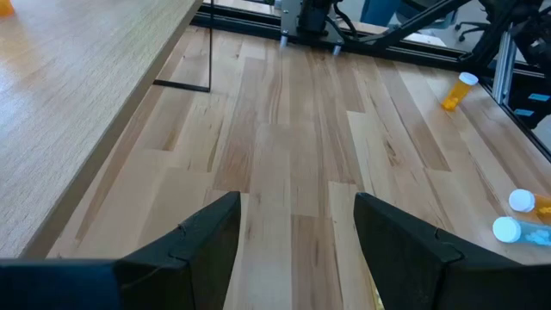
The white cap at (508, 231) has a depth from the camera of 293 mm.
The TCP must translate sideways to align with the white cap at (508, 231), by 234 mm to the right.
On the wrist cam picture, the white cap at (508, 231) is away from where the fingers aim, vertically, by 118 mm down.
